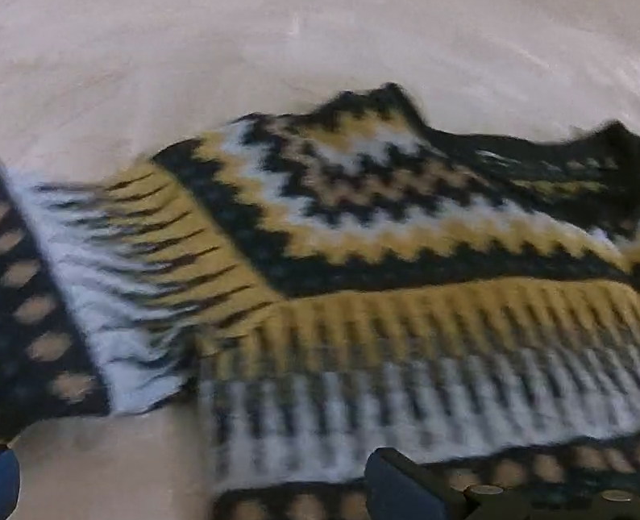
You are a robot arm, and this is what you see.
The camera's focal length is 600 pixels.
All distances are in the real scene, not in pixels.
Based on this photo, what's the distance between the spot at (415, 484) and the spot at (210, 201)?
7.0 inches
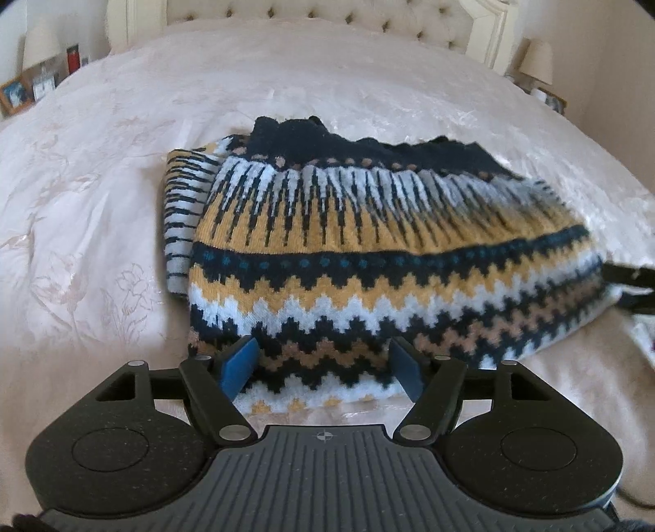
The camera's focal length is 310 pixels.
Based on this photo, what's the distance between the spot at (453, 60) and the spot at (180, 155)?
38.8 inches
